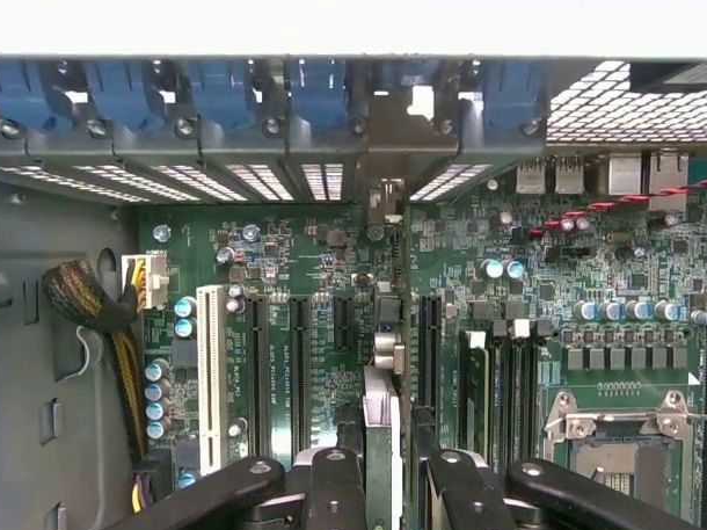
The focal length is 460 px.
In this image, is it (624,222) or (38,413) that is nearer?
(38,413)

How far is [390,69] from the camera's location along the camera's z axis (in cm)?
9.8

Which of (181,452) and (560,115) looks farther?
(181,452)

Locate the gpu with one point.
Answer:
(380,426)

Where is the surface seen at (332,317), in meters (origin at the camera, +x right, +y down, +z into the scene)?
(-0.010, 0.025, 0.218)

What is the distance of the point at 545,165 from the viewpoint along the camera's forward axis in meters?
0.206

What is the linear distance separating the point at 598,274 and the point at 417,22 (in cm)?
19.4

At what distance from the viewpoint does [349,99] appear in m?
0.106

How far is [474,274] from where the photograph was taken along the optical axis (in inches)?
8.64

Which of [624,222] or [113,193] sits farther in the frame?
[624,222]

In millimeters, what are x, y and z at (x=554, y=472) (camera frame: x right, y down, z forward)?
(43, 44, 95)

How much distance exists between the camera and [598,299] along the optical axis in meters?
0.221

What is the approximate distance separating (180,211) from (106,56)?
0.507ft

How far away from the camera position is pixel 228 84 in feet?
0.300

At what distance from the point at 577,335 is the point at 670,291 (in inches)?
2.02

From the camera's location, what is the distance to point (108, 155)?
0.355 feet

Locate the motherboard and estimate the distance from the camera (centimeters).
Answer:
[634, 258], 22.1 centimeters

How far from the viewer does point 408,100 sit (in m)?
0.107

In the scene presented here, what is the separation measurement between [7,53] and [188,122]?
41 millimetres
